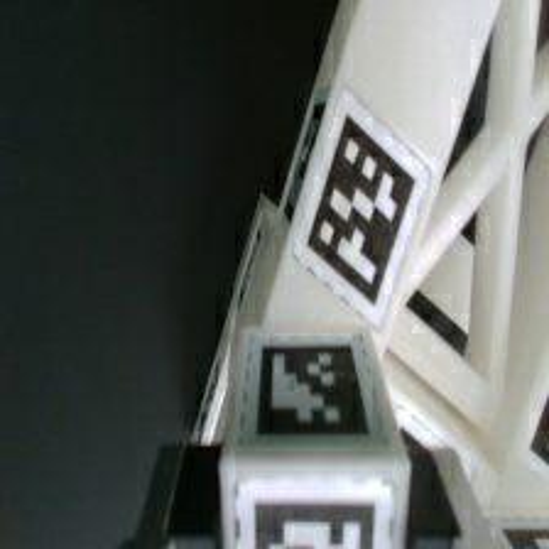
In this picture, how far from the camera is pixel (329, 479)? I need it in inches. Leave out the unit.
2.7

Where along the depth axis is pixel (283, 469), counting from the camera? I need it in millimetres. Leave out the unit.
67

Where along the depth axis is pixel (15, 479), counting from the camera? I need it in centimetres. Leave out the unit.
20.8

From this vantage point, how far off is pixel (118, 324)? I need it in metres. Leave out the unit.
0.200

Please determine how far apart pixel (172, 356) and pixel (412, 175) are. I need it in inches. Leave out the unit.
5.4

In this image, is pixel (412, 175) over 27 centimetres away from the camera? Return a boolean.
false

